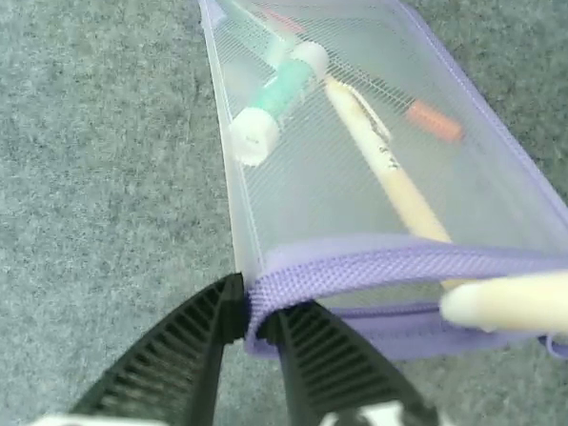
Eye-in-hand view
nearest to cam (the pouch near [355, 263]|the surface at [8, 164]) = pouch near [355, 263]
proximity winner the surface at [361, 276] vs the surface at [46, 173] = surface at [361, 276]
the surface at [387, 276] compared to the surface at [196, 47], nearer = surface at [387, 276]
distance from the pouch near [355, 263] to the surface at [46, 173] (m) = 0.209
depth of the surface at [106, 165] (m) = 0.254
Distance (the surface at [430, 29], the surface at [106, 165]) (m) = 0.216
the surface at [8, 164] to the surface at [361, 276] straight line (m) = 0.227
